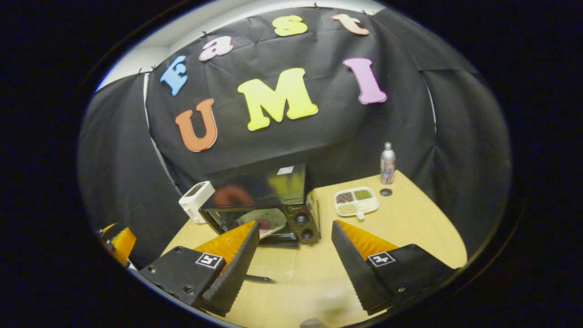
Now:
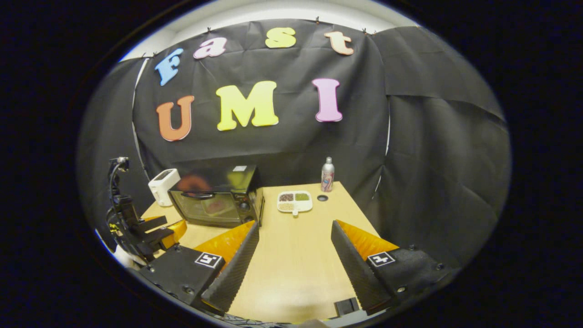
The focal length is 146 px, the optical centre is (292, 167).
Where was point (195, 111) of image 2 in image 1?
[218, 114]
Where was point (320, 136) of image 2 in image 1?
[367, 121]
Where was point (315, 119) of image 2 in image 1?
[359, 102]
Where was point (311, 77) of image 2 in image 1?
[340, 58]
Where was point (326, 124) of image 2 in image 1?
[371, 107]
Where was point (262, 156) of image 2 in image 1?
[307, 153]
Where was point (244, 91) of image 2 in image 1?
[270, 83]
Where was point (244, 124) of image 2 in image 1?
[278, 118]
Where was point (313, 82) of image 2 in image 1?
[344, 63]
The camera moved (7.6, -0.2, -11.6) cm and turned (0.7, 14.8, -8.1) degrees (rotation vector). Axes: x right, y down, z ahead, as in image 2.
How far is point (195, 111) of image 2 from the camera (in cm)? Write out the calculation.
Match in image 1: (218, 114)
Lens distortion: too large to triangulate
Estimated depth ≈ 66.0 cm
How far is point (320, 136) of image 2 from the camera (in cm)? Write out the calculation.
Match in image 1: (367, 121)
Lens distortion: too large to triangulate
Estimated depth ≈ 80.8 cm
